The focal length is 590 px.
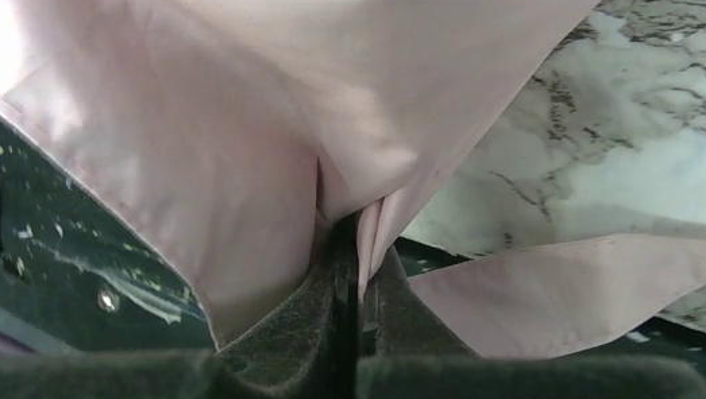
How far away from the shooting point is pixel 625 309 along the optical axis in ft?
0.52

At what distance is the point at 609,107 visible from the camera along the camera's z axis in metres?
0.14

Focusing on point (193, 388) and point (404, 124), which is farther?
point (404, 124)

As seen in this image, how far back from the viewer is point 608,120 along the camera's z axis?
0.470ft

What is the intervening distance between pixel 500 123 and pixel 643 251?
5.1 centimetres

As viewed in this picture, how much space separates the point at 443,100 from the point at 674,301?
83 millimetres

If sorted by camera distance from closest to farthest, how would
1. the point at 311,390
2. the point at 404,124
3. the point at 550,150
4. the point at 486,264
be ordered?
the point at 311,390 → the point at 404,124 → the point at 550,150 → the point at 486,264

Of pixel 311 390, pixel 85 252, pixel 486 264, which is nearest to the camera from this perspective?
pixel 311 390

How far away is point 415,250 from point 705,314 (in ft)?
0.28

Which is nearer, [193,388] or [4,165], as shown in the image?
[193,388]

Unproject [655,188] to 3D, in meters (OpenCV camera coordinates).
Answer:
(0.076, -0.003, 0.143)

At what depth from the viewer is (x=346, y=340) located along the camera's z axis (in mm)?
87

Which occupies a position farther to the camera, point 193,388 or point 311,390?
point 311,390

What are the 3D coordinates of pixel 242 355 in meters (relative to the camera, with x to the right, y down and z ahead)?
(-0.015, 0.021, 0.080)

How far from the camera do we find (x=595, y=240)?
6.12 inches

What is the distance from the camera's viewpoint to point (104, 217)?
0.908 ft

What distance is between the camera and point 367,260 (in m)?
0.13

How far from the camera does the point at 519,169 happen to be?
161mm

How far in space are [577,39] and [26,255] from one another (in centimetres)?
29.9

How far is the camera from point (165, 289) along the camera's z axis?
0.881 ft

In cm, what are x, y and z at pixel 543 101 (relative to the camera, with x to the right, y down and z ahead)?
(5.0, -2.6, 15.0)

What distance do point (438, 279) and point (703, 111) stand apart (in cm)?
8.9

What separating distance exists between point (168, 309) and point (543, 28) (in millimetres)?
207
